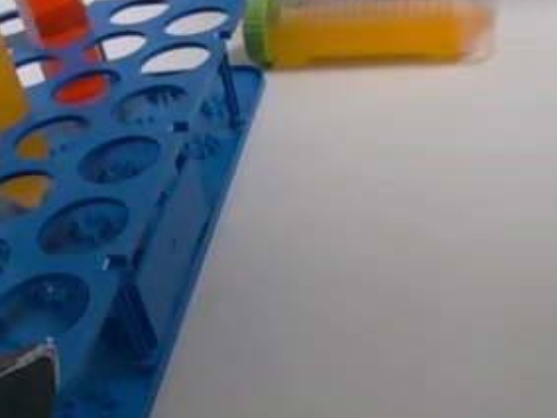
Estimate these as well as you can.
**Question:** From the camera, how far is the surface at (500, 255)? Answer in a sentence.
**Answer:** Looking through the camera, the surface at (500, 255) is about 25.3 centimeters away.

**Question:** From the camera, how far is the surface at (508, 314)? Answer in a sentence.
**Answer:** Looking through the camera, the surface at (508, 314) is about 23.1 centimeters away.

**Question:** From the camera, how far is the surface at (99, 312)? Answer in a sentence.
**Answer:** Looking through the camera, the surface at (99, 312) is about 19.9 centimeters away.

